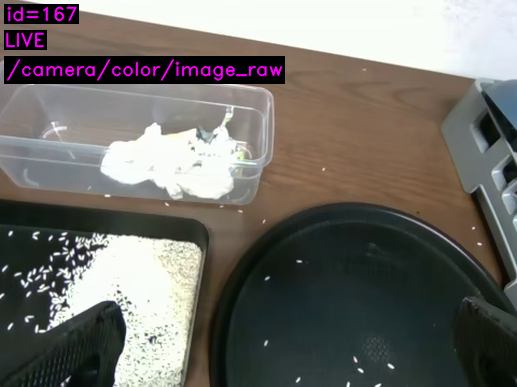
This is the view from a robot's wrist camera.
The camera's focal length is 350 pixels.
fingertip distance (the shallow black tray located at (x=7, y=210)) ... 41.7cm
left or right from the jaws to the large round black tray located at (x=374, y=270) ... right
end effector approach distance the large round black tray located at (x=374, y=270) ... 27.7cm
